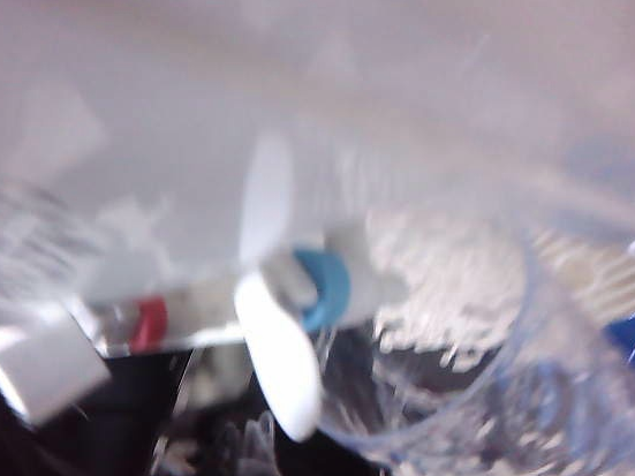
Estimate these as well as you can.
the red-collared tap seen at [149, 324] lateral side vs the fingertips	left
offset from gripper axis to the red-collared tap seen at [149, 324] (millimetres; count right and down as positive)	(-50, 67)
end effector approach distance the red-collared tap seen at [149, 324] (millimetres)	102
